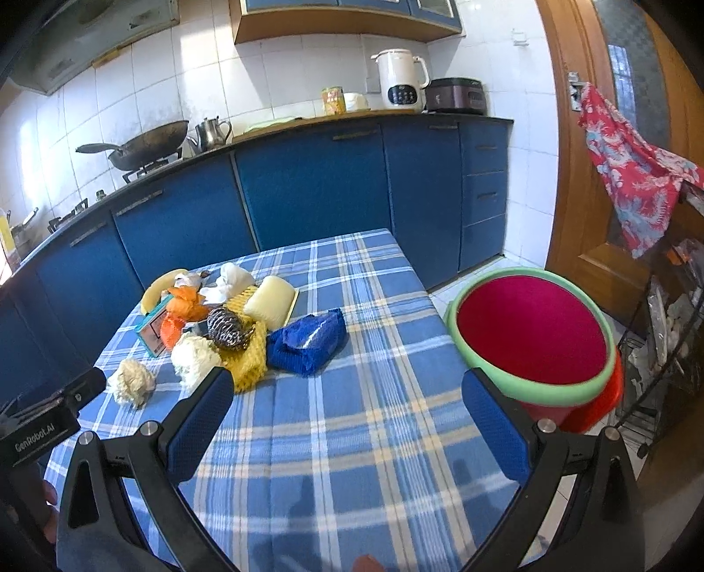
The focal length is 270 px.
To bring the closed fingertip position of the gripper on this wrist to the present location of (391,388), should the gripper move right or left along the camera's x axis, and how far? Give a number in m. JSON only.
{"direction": "right", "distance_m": 0.036}

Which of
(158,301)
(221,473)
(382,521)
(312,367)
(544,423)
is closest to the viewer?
(544,423)

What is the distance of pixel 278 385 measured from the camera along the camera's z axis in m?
0.247

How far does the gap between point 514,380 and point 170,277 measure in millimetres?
582

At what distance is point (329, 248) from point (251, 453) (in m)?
0.378

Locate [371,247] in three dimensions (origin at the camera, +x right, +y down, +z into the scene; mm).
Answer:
(37, -77, 471)

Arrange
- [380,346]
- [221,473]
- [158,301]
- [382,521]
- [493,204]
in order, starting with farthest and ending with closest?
[493,204]
[158,301]
[380,346]
[221,473]
[382,521]

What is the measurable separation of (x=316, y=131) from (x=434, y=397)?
735 mm

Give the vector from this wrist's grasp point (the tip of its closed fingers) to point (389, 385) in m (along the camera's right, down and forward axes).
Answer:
(0.034, 0.049, 0.102)

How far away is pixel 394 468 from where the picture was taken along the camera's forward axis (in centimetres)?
16.4

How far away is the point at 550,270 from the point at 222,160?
1.473 metres

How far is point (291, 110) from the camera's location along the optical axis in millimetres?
1022

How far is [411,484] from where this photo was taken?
0.151m

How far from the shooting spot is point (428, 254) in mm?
1093

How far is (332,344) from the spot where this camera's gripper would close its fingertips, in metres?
0.139

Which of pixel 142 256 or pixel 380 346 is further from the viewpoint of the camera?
pixel 142 256

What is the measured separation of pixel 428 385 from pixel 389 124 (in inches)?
32.47

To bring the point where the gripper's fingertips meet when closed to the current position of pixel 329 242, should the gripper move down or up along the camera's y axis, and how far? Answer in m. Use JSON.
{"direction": "up", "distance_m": 0.131}

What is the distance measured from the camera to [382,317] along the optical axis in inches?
12.21

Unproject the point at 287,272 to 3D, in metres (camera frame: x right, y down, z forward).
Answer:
(-0.103, -0.030, 0.437)

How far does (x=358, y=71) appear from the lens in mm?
1038

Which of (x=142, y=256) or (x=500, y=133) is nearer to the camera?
(x=142, y=256)

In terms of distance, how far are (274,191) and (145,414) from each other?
0.643 meters

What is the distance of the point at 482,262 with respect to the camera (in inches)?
52.12

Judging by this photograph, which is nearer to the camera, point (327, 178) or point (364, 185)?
point (327, 178)

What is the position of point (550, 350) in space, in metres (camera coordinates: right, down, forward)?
(0.346, 0.103, 0.365)

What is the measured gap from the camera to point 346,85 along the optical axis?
1.062m
